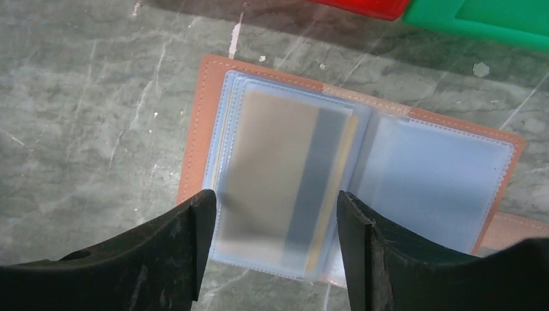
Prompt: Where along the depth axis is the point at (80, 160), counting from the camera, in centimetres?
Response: It's about 17.4 centimeters away.

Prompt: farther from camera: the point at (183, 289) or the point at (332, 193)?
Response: The point at (332, 193) lies farther out.

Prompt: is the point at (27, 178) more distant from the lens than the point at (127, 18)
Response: yes

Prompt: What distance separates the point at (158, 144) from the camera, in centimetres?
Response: I'd estimate 16.9 centimeters.

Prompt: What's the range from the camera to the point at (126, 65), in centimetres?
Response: I'd estimate 16.0 centimeters.

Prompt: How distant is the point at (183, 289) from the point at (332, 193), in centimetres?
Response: It comes to 8.5 centimeters.

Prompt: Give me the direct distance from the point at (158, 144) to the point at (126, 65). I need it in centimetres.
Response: Straight line: 4.1 centimeters.

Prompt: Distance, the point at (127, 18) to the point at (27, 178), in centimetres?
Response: Looks like 10.4 centimeters.

